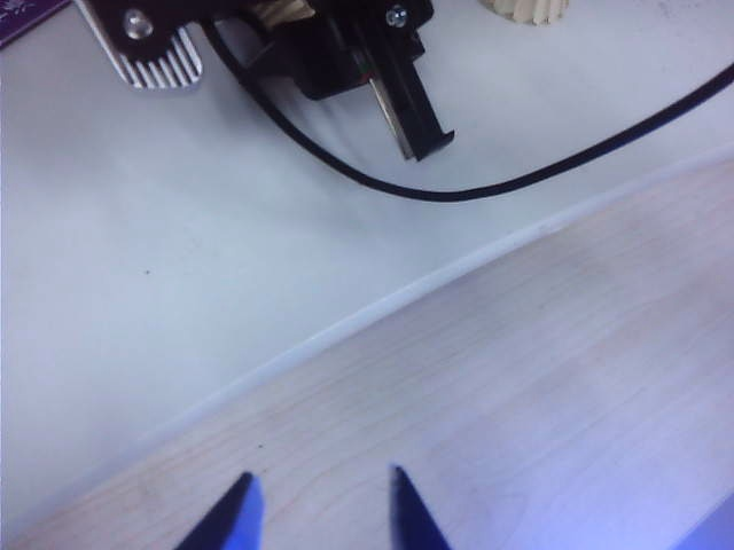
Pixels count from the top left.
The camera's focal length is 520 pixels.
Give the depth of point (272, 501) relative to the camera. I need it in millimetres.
~229 millimetres

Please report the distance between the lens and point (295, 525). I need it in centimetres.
~22.6 centimetres

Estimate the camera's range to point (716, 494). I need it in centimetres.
~26.4 centimetres

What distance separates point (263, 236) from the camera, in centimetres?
~22.3 centimetres

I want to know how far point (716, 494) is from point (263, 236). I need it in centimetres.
~25.9 centimetres

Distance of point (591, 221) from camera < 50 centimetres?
Yes

